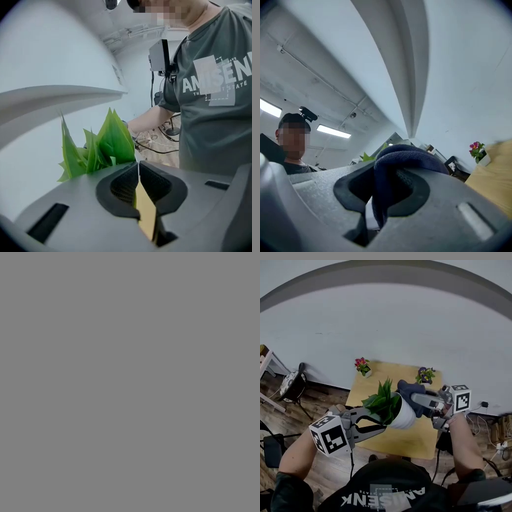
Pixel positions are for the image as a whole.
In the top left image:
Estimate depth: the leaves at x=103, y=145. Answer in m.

0.11 m

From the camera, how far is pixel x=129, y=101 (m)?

2.53 m

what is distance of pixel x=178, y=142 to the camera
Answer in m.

1.48 m

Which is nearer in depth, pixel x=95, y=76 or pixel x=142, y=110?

Pixel x=95, y=76

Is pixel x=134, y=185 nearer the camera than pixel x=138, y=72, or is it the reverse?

Pixel x=134, y=185

